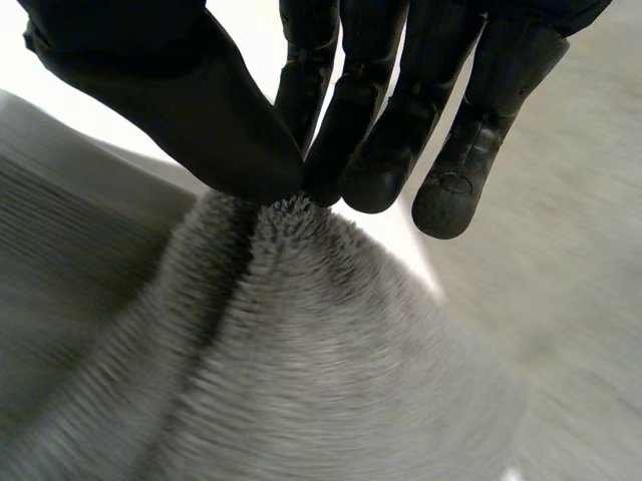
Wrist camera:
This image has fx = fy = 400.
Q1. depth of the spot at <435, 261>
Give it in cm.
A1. 71.3 centimeters

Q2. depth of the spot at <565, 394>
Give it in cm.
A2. 53.8 centimeters

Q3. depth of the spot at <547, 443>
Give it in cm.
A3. 53.4 centimeters

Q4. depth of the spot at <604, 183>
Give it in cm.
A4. 58.8 centimeters

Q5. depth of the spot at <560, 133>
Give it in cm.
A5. 64.9 centimeters

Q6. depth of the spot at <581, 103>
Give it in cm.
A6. 64.3 centimeters

